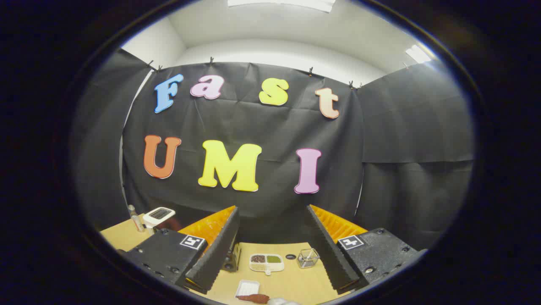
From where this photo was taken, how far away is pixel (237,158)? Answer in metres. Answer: 0.754 metres
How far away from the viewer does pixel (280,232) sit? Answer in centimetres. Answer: 71.3 centimetres
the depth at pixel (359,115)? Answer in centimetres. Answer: 86.4 centimetres
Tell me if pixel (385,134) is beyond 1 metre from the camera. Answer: No
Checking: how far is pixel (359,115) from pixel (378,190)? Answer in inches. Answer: 25.3 inches
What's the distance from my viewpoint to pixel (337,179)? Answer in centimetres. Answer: 79.3 centimetres
